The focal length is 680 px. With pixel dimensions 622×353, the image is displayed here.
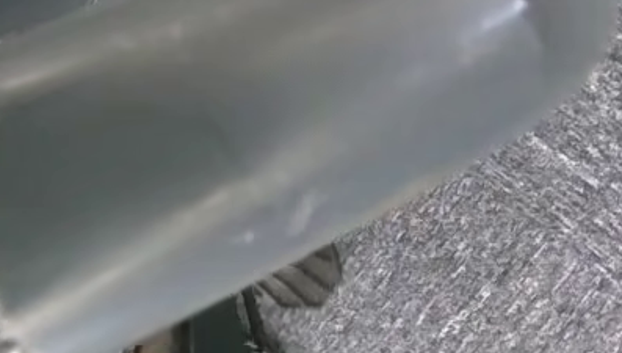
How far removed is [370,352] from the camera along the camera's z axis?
2.356 ft

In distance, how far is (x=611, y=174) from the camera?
1.944 ft

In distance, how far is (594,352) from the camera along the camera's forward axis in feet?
2.117

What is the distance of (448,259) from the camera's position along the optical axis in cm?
66.3

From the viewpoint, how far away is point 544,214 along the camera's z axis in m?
0.621

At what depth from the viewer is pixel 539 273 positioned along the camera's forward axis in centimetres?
63.9

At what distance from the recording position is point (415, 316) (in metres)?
0.690

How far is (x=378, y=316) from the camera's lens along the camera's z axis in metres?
0.703
